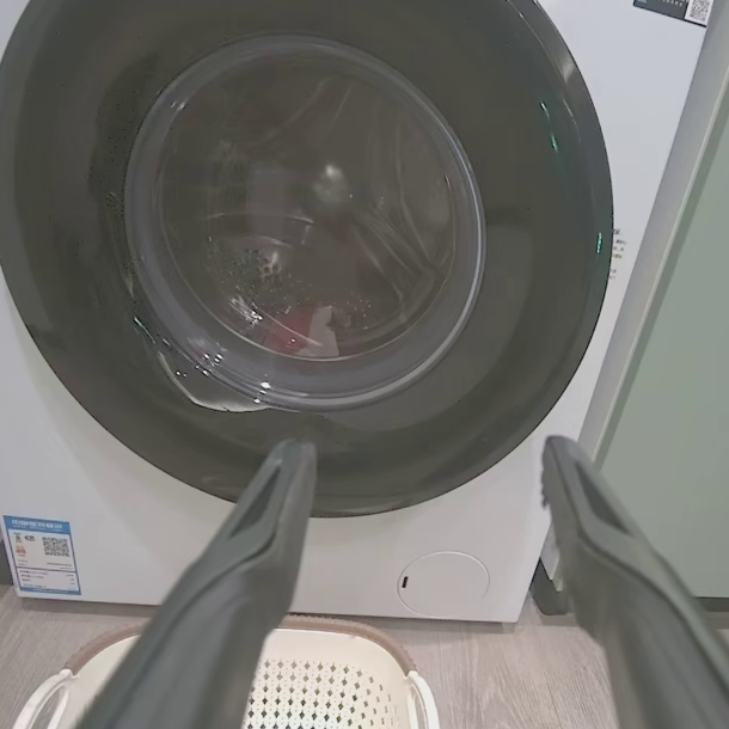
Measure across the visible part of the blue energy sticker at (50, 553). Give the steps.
Real span ≈ 7.4 cm
Endpoints: (11, 560), (73, 550)
Span in the image = √((73 - 11)² + (560 - 550)²) = 63 px
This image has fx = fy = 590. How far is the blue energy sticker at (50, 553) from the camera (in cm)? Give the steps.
Distance from the camera = focal length · real span / span in the image = 590 · 7.4 / 63 = 69.3 cm
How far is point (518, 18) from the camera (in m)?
0.414
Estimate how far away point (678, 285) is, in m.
0.577
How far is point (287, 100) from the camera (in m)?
0.484
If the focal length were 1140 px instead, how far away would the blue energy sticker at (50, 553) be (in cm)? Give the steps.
Distance from the camera = focal length · real span / span in the image = 1140 · 7.4 / 63 = 133.9 cm
